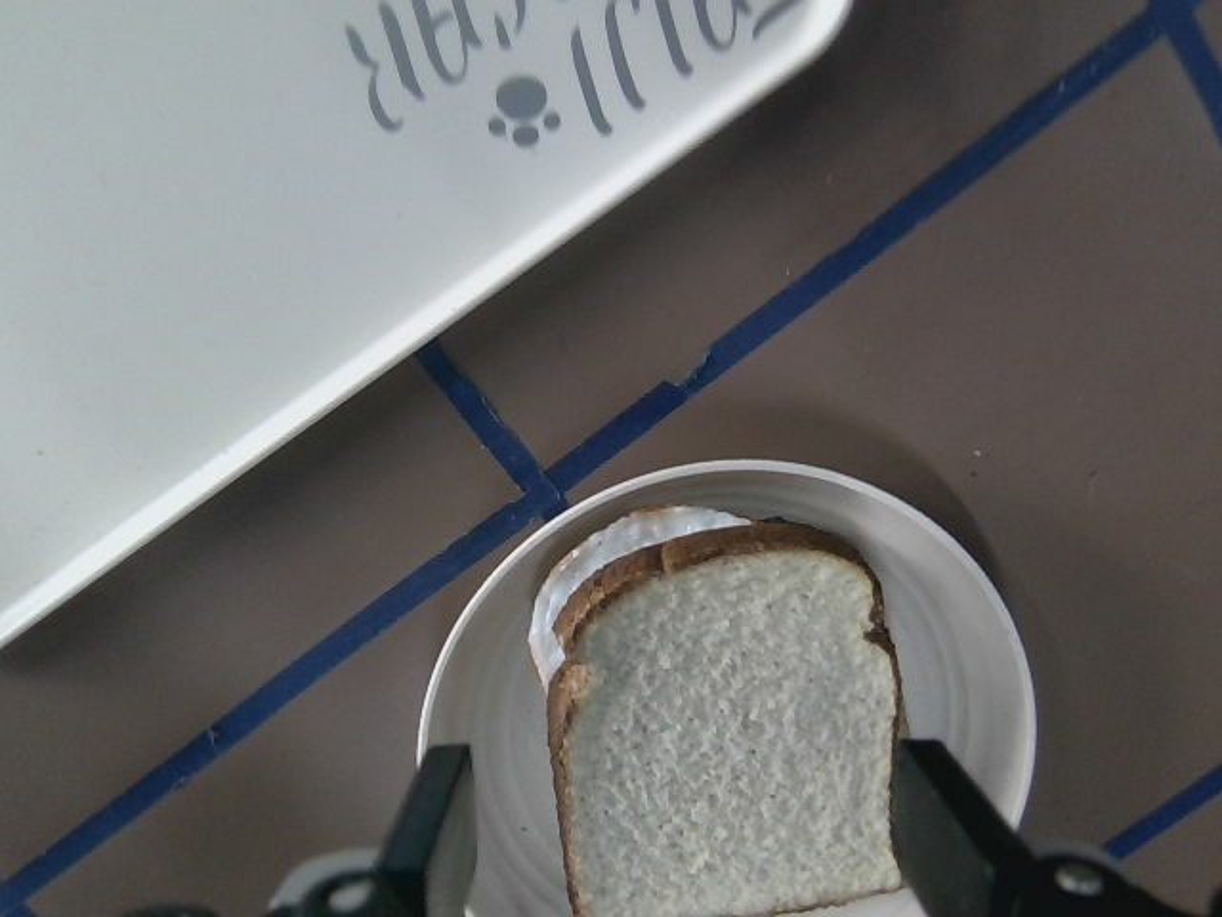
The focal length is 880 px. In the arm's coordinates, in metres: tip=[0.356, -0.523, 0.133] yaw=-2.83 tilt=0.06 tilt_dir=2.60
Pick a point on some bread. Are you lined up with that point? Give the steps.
Bread: pixel (737, 738)
Spot straight below the gripper: (647, 627)
Gap right in the image ≈ 0.026 m
Gap up in the image ≈ -0.036 m
Image right, in the arm's axes = (cos(yaw), sin(yaw)) = (cos(-2.83), sin(-2.83)) = (-0.952, -0.307)
Image up, in the arm's axes = (-sin(yaw), cos(yaw)) = (0.307, -0.952)
Move = gap right × image right + gap up × image up = 0.026 × (-0.952, -0.307) + (-0.036) × (0.307, -0.952) = (-0.036, 0.026) m
New position = tip + move = (0.356, -0.523) + (-0.036, 0.026) = (0.320, -0.497) m
Distance to move = √((-0.036)² + 0.026²) = 0.044 m
Lined up (within 0.02 m)? 0.044 ≥ 0.02, so no
